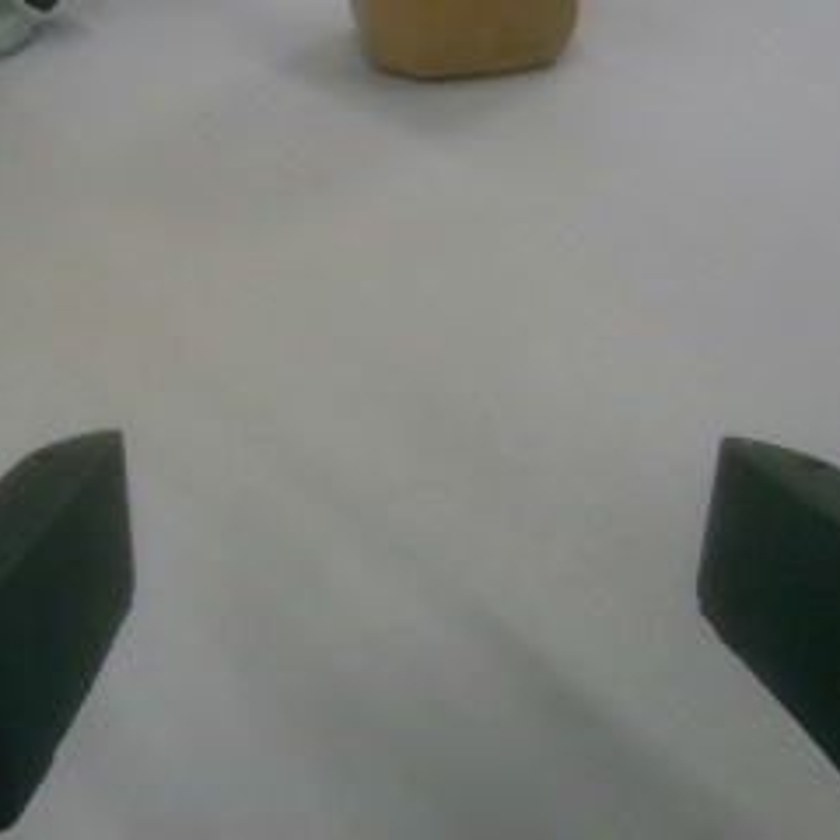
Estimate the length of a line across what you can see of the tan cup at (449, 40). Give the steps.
True span ≈ 6.9 cm
Edge pixels: (362, 40), (565, 40)
Span in the image = 565 − 362 = 203 px
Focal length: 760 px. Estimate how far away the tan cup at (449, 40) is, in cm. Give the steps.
Depth = focal length × true span / span in the image = 760 × 6.9 / 203 = 25.8 cm
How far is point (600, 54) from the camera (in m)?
0.276
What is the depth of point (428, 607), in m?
0.141
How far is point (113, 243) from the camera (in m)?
0.212
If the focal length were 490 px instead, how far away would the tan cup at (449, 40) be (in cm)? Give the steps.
Depth = focal length × true span / span in the image = 490 × 6.9 / 203 = 16.7 cm
